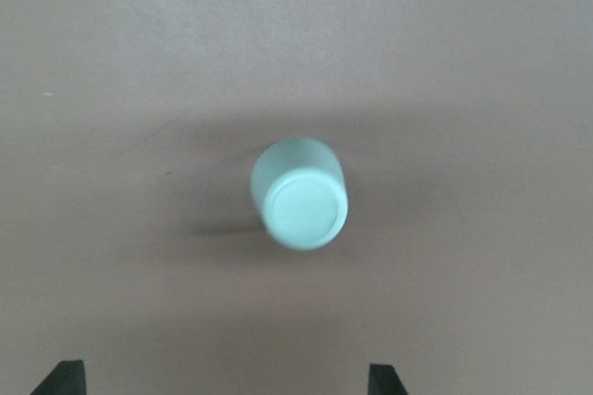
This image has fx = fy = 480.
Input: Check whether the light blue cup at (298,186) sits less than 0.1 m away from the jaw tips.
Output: no
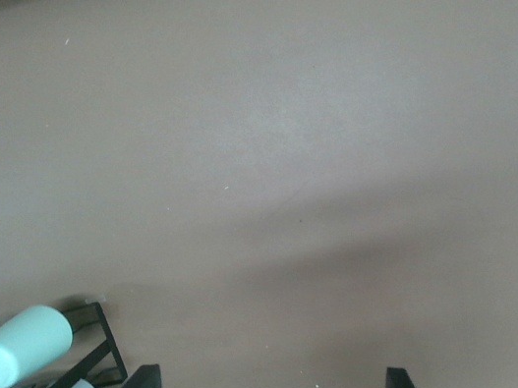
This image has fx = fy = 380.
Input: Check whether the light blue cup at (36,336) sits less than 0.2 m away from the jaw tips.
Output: no
